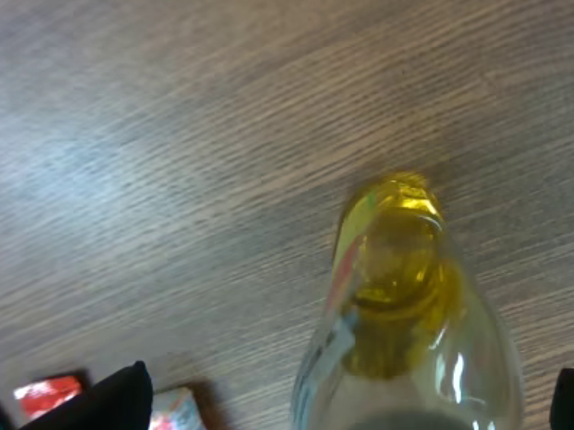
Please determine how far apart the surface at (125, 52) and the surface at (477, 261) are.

around 180mm

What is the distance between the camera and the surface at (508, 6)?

around 179mm

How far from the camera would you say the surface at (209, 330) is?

around 240mm

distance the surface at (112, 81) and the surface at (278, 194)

around 87mm

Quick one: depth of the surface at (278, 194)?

around 216mm

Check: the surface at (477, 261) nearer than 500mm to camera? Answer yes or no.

yes

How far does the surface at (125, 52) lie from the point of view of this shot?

around 214mm

